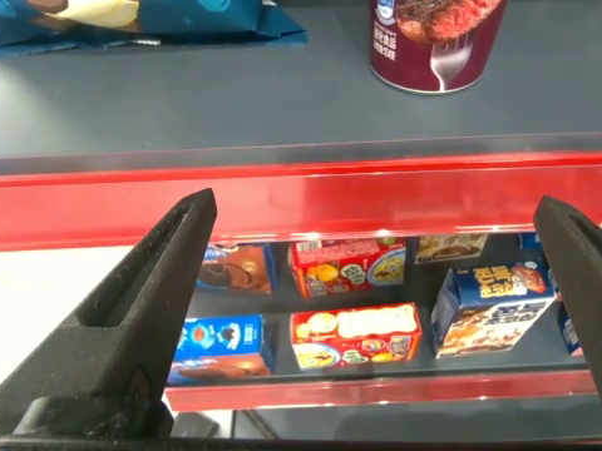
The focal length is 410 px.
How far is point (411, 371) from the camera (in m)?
0.503
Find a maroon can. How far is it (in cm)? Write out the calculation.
Position in the image: (433, 35)
Opposite edges: (371, 46), (491, 46)
Size in pixels = 491 - 371 = 120 px
Real size ≈ 6.1 cm
Depth = focal length · real size / size in pixels = 410 · 6.1 / 120 = 20.8 cm
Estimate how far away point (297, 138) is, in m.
0.204
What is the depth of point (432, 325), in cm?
50.9
